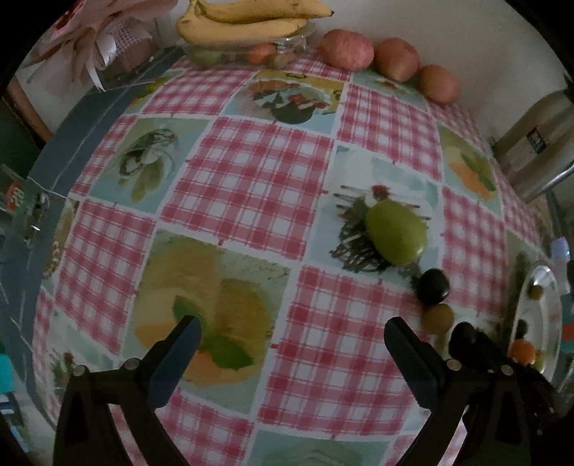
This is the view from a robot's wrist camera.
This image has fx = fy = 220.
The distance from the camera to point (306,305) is 6 inches.
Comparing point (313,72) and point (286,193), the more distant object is point (313,72).
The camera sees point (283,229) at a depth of 6 inches.
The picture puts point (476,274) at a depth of 6 inches.
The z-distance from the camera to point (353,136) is 7 inches.
